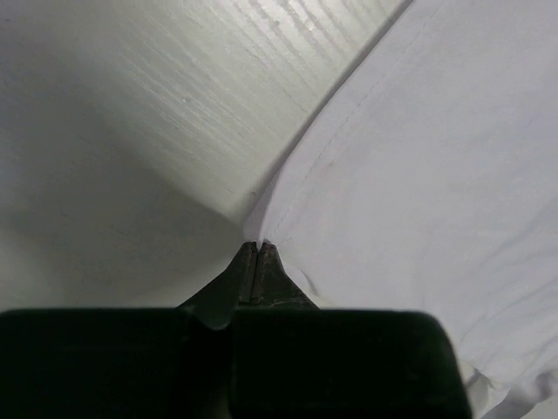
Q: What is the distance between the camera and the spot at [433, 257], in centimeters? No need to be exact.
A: 21
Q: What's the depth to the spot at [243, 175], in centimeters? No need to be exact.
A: 14
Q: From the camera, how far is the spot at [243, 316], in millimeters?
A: 38
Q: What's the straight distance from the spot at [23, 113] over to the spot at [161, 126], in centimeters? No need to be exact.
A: 4
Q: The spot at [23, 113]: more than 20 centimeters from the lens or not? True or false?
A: False
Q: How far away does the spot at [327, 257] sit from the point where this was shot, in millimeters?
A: 177
